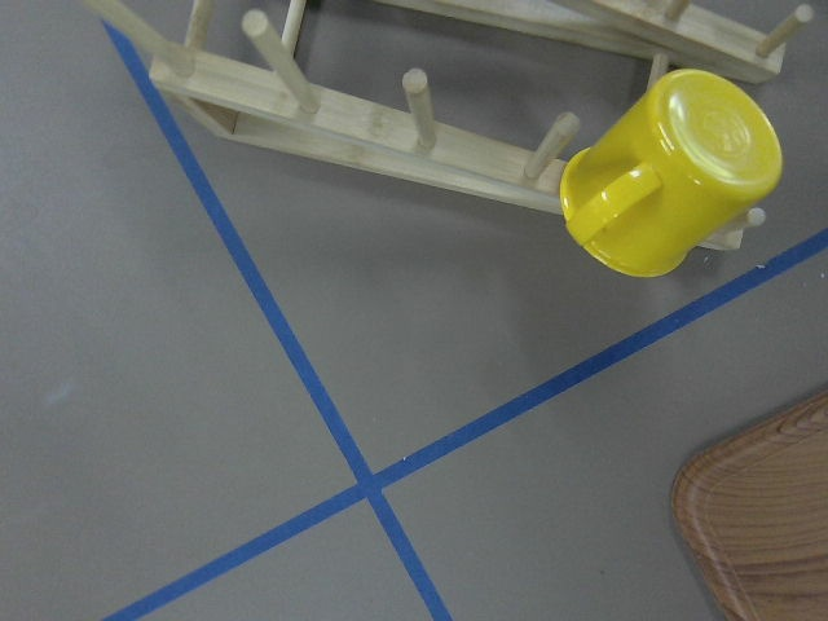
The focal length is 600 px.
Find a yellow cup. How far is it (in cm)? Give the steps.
Location: (686, 162)
Opposite edges: (620, 121), (717, 228)
Apparent size = sqrt((717 - 620)^2 + (228 - 121)^2) = 144 px
True size ≈ 6.1 cm
Depth = focal length * true size / apparent size = 600 * 6.1 / 144 = 25.4 cm
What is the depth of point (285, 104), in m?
0.278
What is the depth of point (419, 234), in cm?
35.8
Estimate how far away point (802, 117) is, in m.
0.348
